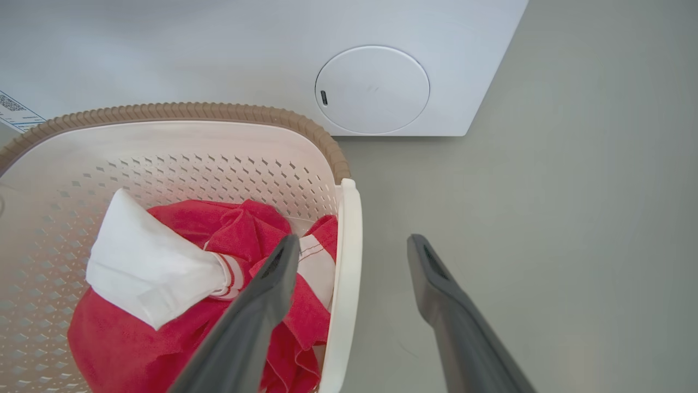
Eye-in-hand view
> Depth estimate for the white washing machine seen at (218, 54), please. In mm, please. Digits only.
189
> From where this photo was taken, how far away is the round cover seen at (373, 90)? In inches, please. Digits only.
8.5
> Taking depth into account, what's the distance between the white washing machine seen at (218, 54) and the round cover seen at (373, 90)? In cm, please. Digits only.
11.8
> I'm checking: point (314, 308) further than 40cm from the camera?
no
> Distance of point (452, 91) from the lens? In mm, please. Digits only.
217
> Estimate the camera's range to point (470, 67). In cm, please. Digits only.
19.4
